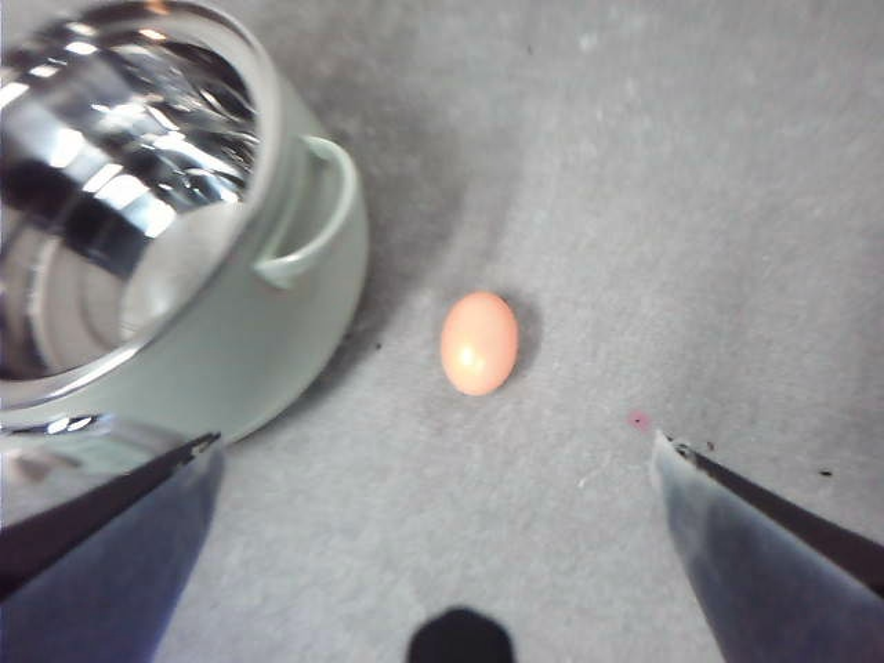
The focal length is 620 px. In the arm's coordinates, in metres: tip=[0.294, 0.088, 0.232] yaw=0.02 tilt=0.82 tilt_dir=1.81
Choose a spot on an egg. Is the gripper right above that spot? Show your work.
Egg: at (481, 344)
Going straight down, the gripper lands at: (547, 562)
Error right in the picture ≈ -0.025 m
Error up in the picture ≈ 0.106 m
Picture right, in the arm's axes = (cos(yaw), sin(yaw)) = (cos(0.02), sin(0.02)) = (1.000, 0.020)
Picture up, in the arm's axes = (-sin(yaw), cos(yaw)) = (-0.020, 1.000)
Move = error right × picture right + error up × picture up = -0.025 × (1.000, 0.020) + 0.106 × (-0.020, 1.000) = (-0.027, 0.105) m
Target = tip + move = (0.294, 0.088) + (-0.027, 0.105) = (0.267, 0.193) m
Length of the move = √((-0.027)² + 0.105²) = 0.108 m
Lined up (within 0.02 m)? 0.108 ≥ 0.02, so no
